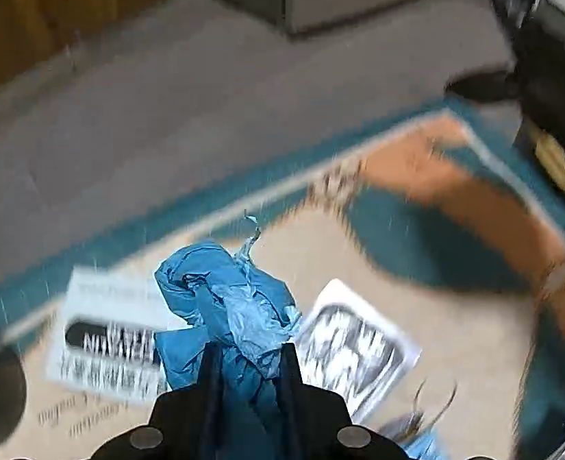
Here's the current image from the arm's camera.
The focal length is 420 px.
Which is more close to camera, point (183, 192) or point (267, 77)?
a. point (183, 192)
b. point (267, 77)
a.
Which is more close to camera, point (479, 385) or point (70, 210)?
a. point (70, 210)
b. point (479, 385)
b.
Which is more close to camera, point (535, 284) or point (38, 200)?
a. point (535, 284)
b. point (38, 200)
a.
what's the real distance point (183, 192) to point (70, 210)
a. 17.6 centimetres
b. 8.0 centimetres
c. 3.6 centimetres
d. 1.7 centimetres
a.
Is point (299, 179) less than 17 centimetres away from where the picture was taken?
a. No
b. Yes
a.
